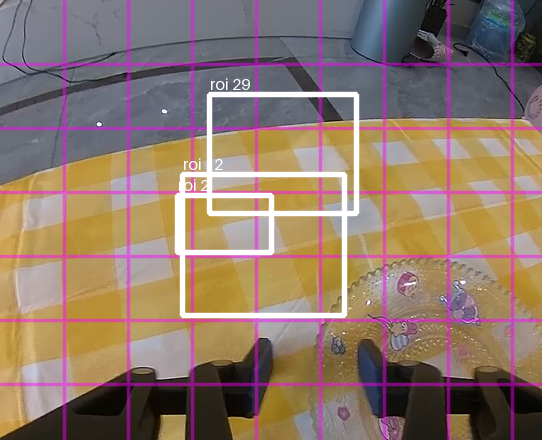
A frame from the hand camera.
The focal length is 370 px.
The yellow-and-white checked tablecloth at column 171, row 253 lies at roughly 194 millimetres from the camera.
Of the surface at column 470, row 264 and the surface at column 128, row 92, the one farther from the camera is the surface at column 128, row 92.
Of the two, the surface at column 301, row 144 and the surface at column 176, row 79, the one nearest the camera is the surface at column 301, row 144.
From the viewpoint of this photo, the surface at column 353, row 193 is 238 millimetres away.
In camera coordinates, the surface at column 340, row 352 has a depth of 161 millimetres.
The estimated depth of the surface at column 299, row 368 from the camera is 161 millimetres.
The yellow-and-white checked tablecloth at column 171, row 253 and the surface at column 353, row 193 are 122 millimetres apart.
